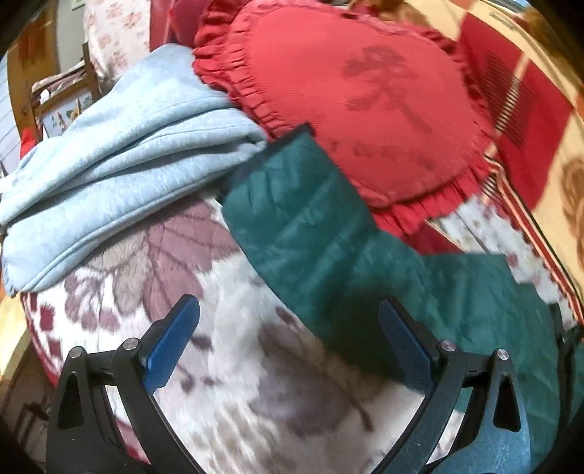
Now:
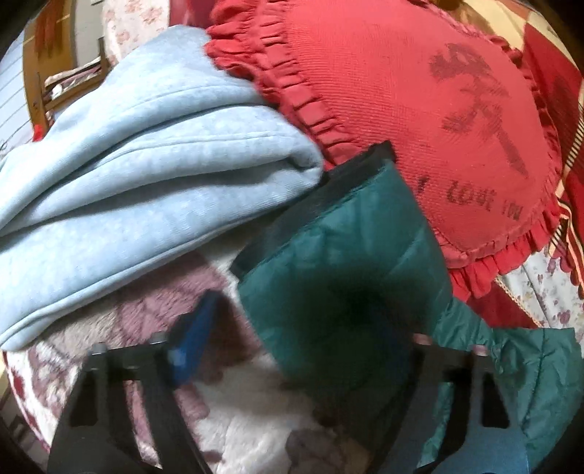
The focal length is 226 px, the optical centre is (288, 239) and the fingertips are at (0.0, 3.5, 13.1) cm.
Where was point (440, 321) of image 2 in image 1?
[368, 245]
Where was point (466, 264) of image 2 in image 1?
[387, 204]
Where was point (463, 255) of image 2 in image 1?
[381, 196]
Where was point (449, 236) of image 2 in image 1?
[364, 181]
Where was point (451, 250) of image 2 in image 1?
[369, 192]
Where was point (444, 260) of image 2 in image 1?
[363, 199]
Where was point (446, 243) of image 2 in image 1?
[363, 186]
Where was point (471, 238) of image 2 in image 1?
[385, 182]
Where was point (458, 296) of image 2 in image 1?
[388, 231]
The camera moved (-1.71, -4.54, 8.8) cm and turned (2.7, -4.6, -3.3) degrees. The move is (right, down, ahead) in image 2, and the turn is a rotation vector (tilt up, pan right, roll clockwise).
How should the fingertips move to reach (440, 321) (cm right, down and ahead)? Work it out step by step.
Same point in image 1: (368, 245)
Lens distortion: too large to triangulate
Estimated depth: about 14.9 cm
Right of the camera: about 12.7 cm
Down from the camera: about 7.0 cm
From the fingertips = (right, down, depth) - fingertips = (12.7, 7.0, 14.9) - (0.0, 3.5, 13.1) = (12.7, 3.5, 1.8) cm
Would the fingertips close on that exact spot? no
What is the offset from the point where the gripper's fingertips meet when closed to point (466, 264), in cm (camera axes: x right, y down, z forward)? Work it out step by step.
Same point in image 1: (387, 204)
Lens distortion: too large to triangulate
Estimated depth: about 15.5 cm
Right of the camera: about 15.9 cm
Down from the camera: about 2.3 cm
From the fingertips = (right, down, depth) - fingertips = (15.9, 2.3, 15.5) - (0.0, 3.5, 13.1) = (15.9, -1.2, 2.4) cm
Would the fingertips close on that exact spot? no
